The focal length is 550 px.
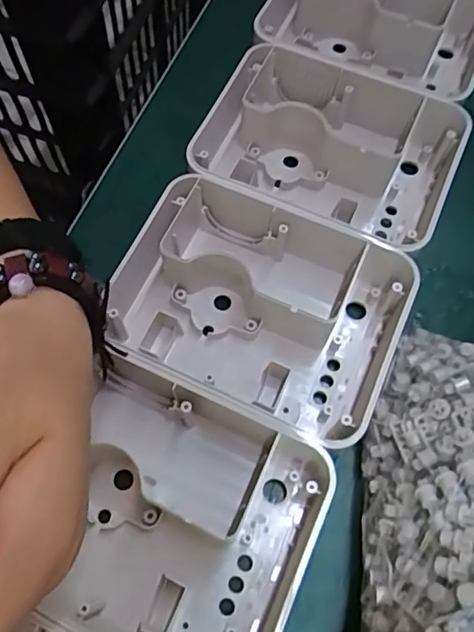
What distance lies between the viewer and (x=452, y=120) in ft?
0.983

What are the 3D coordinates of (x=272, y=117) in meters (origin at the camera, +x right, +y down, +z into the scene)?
(0.020, -0.110, 0.303)

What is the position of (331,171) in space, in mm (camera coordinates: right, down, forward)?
(52, -80, 306)

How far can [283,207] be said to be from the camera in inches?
10.50

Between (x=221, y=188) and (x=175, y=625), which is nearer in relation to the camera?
(x=175, y=625)

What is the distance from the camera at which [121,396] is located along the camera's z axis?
10.31 inches

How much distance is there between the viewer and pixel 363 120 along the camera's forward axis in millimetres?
322

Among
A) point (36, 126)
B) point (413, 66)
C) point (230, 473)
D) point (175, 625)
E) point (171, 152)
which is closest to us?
point (175, 625)

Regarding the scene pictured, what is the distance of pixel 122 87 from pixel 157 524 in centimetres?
39.7

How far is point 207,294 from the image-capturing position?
11.28 inches

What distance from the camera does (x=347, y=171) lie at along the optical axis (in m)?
0.302

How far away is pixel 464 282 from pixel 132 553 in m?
0.214

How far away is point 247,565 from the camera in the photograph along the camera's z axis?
24.1cm

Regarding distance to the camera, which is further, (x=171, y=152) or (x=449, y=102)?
(x=171, y=152)

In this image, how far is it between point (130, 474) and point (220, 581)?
0.194 ft

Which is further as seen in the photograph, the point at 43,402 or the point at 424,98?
the point at 424,98

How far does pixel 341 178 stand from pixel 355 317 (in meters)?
0.081

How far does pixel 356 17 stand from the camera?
34.4cm

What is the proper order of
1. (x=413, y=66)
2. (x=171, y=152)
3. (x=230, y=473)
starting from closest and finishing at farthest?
(x=230, y=473)
(x=413, y=66)
(x=171, y=152)

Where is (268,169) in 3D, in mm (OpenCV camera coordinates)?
(18, -84, 313)

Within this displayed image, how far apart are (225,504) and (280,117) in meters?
0.202

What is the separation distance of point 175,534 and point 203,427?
1.88 inches

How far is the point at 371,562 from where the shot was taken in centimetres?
22.4
